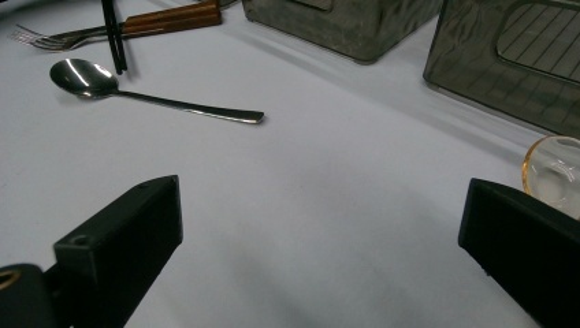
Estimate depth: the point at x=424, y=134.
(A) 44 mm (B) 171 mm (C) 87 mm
(B)
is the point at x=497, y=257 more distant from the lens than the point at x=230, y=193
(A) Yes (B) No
(B)
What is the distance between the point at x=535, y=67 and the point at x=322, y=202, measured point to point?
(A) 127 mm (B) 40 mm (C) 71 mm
(A)
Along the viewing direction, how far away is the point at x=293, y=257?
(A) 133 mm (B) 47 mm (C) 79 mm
(A)
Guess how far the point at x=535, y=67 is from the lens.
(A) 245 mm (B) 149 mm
(B)
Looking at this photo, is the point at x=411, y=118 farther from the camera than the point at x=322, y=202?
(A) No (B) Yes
(B)
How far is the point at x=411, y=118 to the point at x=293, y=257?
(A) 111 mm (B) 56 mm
(A)
